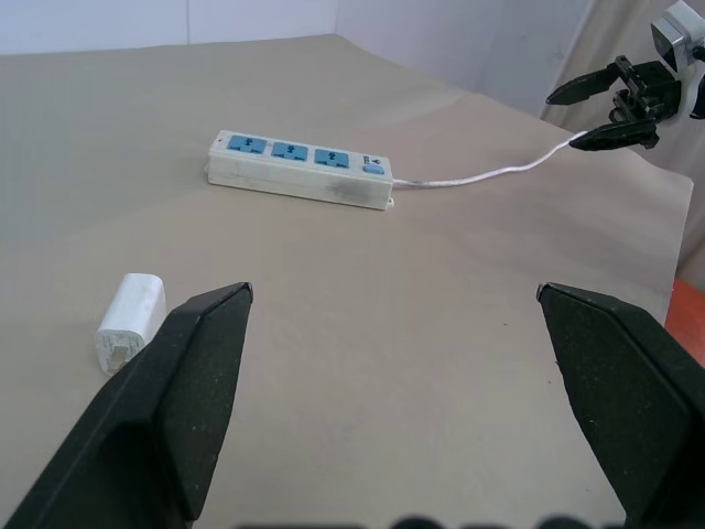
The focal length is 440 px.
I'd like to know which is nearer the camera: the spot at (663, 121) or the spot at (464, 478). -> the spot at (464, 478)
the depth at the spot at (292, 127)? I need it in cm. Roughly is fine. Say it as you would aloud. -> fifty-one centimetres
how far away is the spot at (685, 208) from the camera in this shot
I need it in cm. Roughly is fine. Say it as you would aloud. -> fifty-seven centimetres
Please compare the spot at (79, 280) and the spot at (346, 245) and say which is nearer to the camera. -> the spot at (79, 280)
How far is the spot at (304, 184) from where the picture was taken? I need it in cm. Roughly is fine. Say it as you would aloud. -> thirty-nine centimetres
